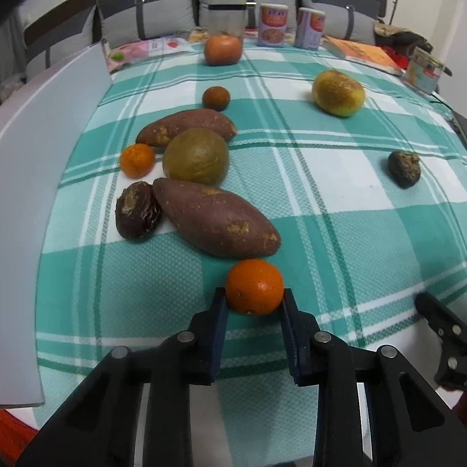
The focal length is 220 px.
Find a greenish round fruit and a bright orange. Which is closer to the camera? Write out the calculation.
Greenish round fruit: pixel (195, 156), depth ≈ 13.2 cm
Bright orange: pixel (254, 283), depth ≈ 10.5 cm
Depths: 10.5 < 13.2
Closer to the camera: bright orange
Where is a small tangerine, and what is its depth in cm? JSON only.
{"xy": [137, 160], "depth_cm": 15.8}
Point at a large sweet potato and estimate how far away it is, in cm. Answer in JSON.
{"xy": [215, 219], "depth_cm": 11.8}
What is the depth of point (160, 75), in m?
0.283
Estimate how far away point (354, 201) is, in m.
0.170
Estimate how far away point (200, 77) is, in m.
0.268
